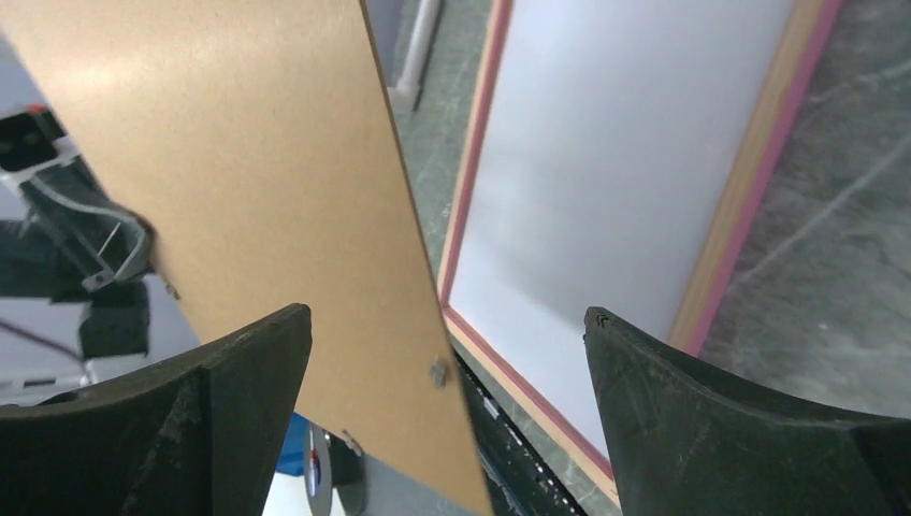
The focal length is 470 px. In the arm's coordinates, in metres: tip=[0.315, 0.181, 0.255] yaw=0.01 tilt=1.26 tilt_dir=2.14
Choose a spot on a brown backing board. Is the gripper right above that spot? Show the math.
Brown backing board: at (216, 96)
Where the gripper would land: (802, 302)
Offset right in the picture ≈ -0.094 m
Offset up in the picture ≈ 0.092 m
Picture right, in the arm's axes = (cos(yaw), sin(yaw)) = (cos(0.01), sin(0.01)) = (1.000, 0.010)
Picture up, in the arm's axes = (-sin(yaw), cos(yaw)) = (-0.010, 1.000)
Move = offset right × picture right + offset up × picture up = -0.094 × (1.000, 0.010) + 0.092 × (-0.010, 1.000) = (-0.095, 0.091) m
Goal = tip + move = (0.315, 0.181) + (-0.095, 0.091) = (0.220, 0.272) m
Length of the move = √((-0.095)² + 0.091²) = 0.132 m
Lined up (within 0.02 m)? 0.132 ≥ 0.02, so no
